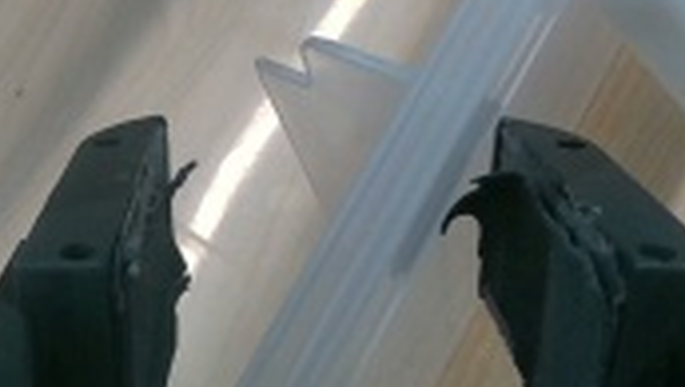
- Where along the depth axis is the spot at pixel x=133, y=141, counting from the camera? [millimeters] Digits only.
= 100
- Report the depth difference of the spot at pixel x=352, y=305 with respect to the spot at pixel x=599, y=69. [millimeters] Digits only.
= -86
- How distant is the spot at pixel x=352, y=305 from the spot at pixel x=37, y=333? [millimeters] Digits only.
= 35
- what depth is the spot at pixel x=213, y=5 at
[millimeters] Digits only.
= 201
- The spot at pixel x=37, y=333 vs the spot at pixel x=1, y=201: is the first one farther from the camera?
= Nope.
